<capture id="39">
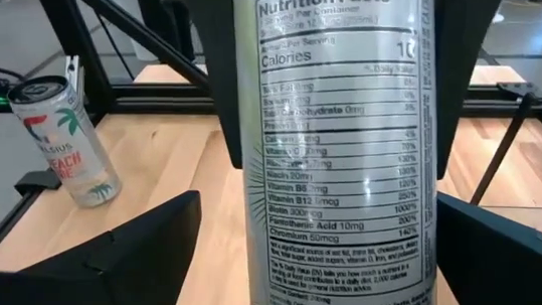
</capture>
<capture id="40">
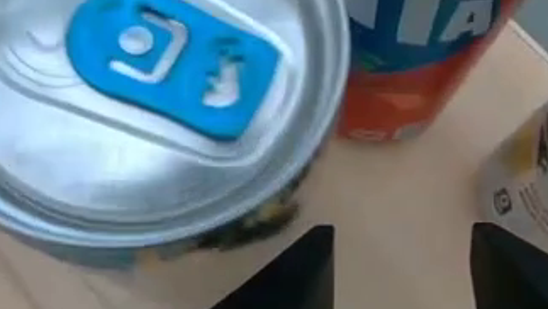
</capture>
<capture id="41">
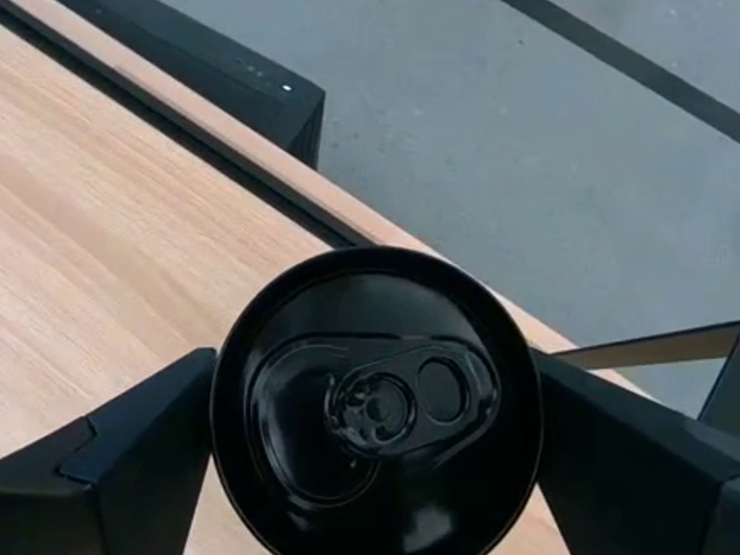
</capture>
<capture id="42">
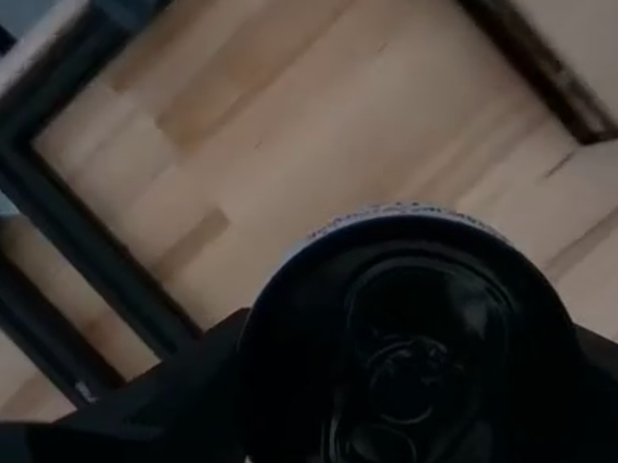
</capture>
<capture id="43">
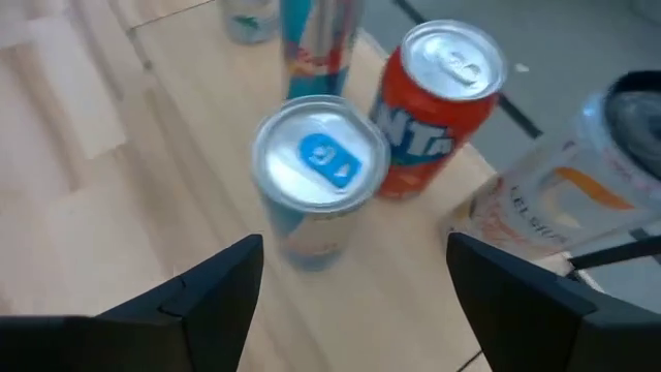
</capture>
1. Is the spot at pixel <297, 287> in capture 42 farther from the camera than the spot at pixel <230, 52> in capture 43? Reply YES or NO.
NO
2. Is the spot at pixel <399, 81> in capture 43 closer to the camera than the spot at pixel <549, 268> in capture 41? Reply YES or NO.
YES
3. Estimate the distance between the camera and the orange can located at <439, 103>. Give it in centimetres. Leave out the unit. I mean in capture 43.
16.7
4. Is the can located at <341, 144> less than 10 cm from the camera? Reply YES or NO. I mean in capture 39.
YES
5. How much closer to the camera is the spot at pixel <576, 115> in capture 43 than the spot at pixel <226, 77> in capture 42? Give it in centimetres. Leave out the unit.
14.6
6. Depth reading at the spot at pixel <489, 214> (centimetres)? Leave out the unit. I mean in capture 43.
19.7
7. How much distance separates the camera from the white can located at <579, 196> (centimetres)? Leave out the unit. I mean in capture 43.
13.9
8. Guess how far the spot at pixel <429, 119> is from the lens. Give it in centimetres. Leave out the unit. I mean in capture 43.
17.4
